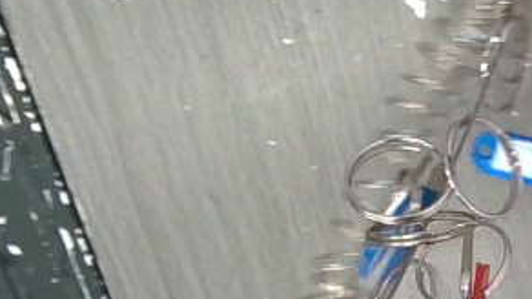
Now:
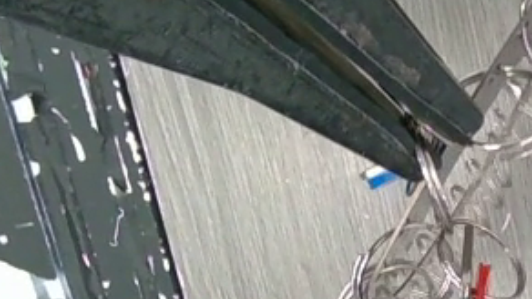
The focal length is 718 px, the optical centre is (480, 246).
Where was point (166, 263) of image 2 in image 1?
[64, 196]
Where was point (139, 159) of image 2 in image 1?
[23, 87]
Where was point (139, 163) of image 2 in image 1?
[23, 91]
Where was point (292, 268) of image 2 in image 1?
[198, 198]
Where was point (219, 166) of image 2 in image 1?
[112, 94]
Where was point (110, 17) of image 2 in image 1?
moved
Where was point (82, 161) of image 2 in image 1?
out of view
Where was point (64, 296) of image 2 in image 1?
out of view
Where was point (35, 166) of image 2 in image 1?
out of view
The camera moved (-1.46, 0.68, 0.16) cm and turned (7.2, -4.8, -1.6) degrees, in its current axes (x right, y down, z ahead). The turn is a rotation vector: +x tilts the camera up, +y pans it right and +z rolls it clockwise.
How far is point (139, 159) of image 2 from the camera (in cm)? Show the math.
In image 1: (23, 87)
Lens distortion: too large to triangulate
Estimated depth ≈ 36.7 cm
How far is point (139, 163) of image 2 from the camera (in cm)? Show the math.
In image 1: (23, 91)
Lens distortion: too large to triangulate
Estimated depth ≈ 36.8 cm
